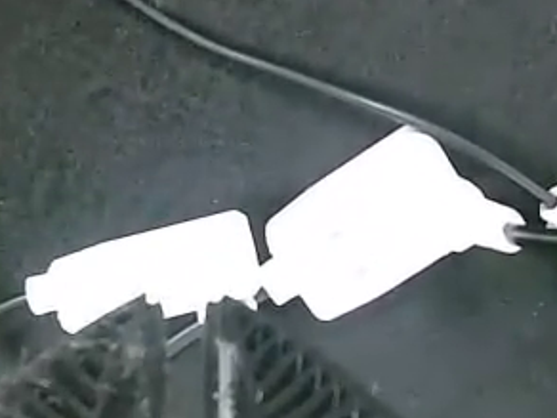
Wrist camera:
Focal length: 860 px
Q1. what is distance of the spot at (90, 252) to the camera
A1. Seen from the camera, the spot at (90, 252) lies at a depth of 0.216 m.

Q2. what is distance of the straight plug @ (142, 270) to the camera
A2. Seen from the camera, the straight plug @ (142, 270) lies at a depth of 0.205 m.

Q3. what is distance of the spot at (536, 281) to the camera
A3. Seen from the camera, the spot at (536, 281) lies at a depth of 0.244 m.

Q4. what is distance of the spot at (82, 142) to the camera
A4. Seen from the camera, the spot at (82, 142) lies at a depth of 0.220 m.

